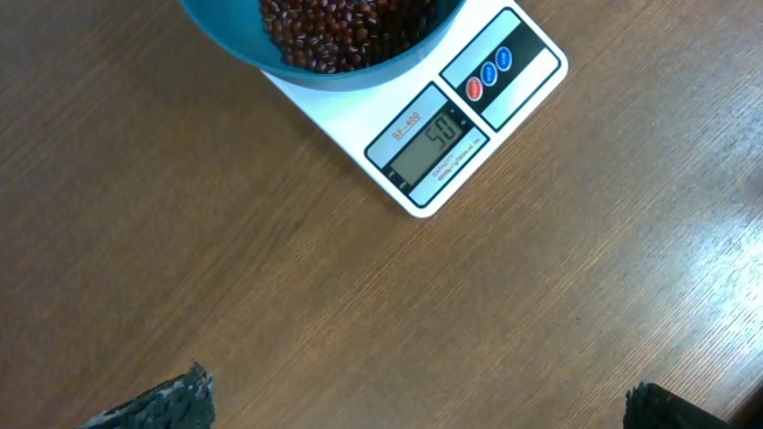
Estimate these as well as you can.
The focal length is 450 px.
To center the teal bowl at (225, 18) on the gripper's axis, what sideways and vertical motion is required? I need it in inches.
4.5 in to the left, 3.1 in up
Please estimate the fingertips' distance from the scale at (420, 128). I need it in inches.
about 9.2 in
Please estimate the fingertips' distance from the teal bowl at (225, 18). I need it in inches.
about 9.9 in
